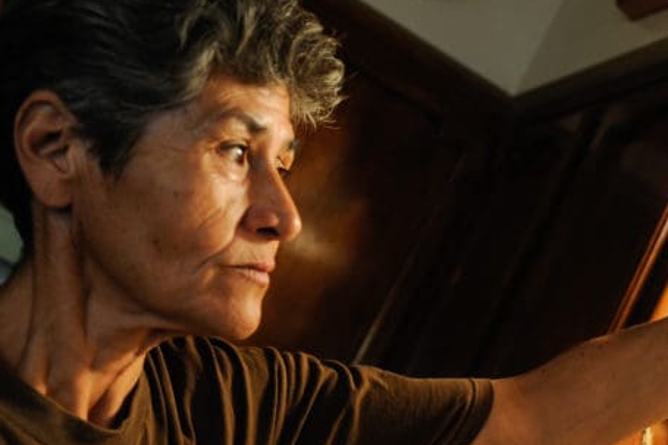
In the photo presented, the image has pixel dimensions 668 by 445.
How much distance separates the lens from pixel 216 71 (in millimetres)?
972

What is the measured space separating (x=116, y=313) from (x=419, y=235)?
64.9 inches

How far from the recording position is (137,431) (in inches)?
36.1

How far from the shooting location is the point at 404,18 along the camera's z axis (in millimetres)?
2549

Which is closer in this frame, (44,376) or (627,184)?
(44,376)

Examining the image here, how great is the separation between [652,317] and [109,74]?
0.98 meters

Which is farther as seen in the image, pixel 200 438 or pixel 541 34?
pixel 541 34

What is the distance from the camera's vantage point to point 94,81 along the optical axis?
94cm

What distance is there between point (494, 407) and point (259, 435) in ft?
0.83

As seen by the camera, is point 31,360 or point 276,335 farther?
point 276,335

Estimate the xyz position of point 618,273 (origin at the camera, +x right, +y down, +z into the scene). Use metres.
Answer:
(0.47, 0.08, 1.69)

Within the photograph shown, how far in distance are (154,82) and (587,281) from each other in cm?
107

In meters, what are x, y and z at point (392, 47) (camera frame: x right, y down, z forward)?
(0.15, -0.42, 2.55)

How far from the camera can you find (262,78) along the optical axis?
1.00m

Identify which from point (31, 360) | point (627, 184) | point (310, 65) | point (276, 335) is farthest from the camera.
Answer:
point (276, 335)

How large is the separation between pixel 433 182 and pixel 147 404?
65.9 inches

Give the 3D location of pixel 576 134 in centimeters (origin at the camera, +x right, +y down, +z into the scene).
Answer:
(51, -18, 214)

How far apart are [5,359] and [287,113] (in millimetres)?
352

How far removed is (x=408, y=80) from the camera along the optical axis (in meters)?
2.56

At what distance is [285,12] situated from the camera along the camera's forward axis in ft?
3.36

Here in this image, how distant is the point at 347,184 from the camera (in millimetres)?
2474

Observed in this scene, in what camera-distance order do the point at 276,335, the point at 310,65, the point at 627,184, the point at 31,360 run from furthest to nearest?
the point at 276,335 > the point at 627,184 > the point at 310,65 > the point at 31,360

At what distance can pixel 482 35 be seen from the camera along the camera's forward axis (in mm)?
2612
